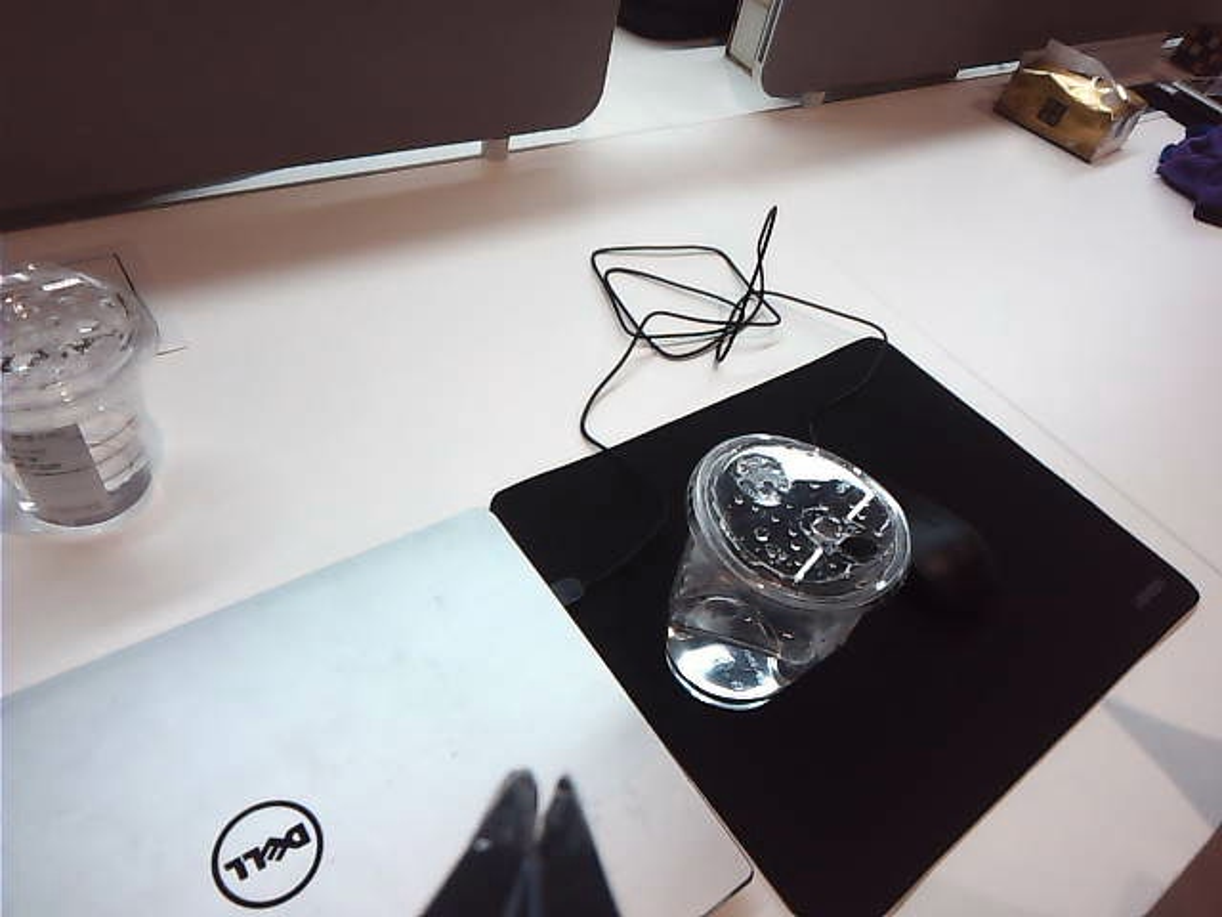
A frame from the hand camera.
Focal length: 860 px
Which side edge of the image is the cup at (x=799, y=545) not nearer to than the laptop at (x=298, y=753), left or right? left
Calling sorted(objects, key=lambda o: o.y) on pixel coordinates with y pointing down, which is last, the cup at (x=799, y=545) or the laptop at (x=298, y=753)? the laptop
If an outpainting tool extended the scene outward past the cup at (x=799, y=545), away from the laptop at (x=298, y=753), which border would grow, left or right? right
